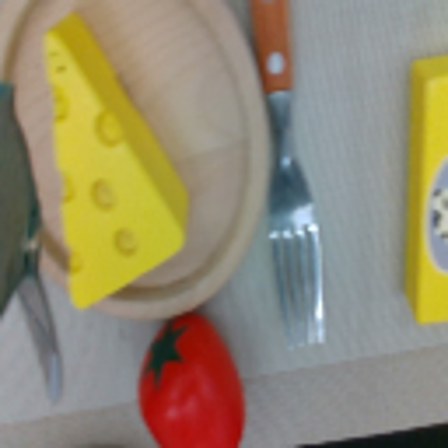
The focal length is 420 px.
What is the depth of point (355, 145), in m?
0.219
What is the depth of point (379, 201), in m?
0.228
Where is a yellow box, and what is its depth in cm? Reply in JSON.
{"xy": [428, 260], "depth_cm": 21.8}
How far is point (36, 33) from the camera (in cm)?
19.3
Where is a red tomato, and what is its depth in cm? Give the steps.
Location: (190, 386)
Edges: (141, 381), (236, 381)
Span in the image = 236 - 141 = 95 px
Real span ≈ 4.8 cm
Distance = focal length × real span / span in the image = 420 × 4.8 / 95 = 21.2 cm
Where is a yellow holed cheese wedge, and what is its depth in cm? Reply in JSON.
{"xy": [124, 208], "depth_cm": 18.2}
